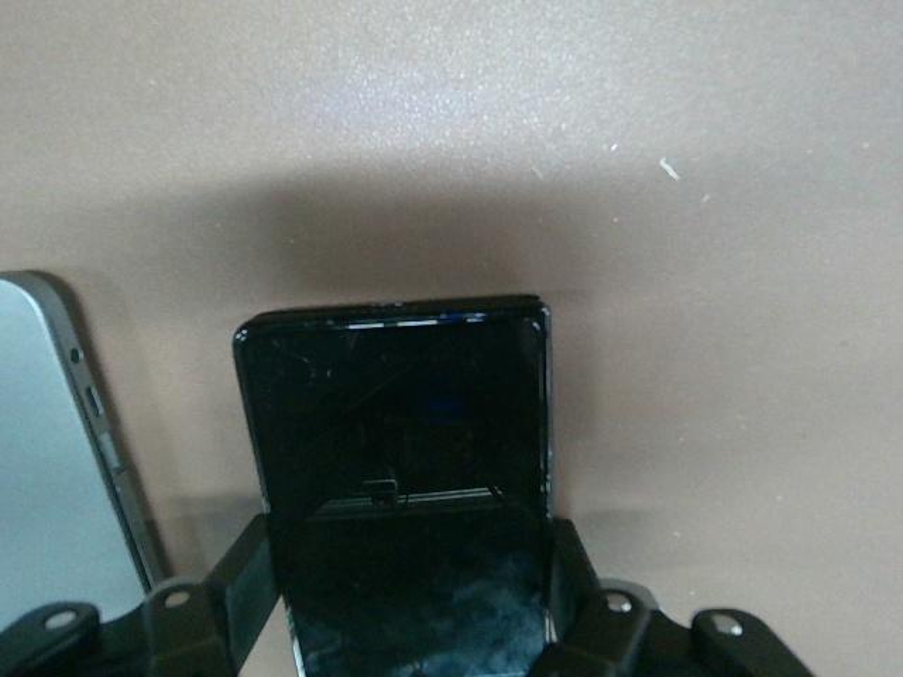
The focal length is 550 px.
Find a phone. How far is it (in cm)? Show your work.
Location: (400, 415)
Edges: (265, 492), (550, 485)
Apparent span = sqrt((550 - 265)**2 + (492 - 485)**2) = 285 px
Physical span ~ 7.0 cm
Depth = focal length * physical span / apparent span = 550 * 7.0 / 285 = 13.5 cm
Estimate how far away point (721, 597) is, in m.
0.156
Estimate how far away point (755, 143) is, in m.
0.119
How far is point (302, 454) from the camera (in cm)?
13.1
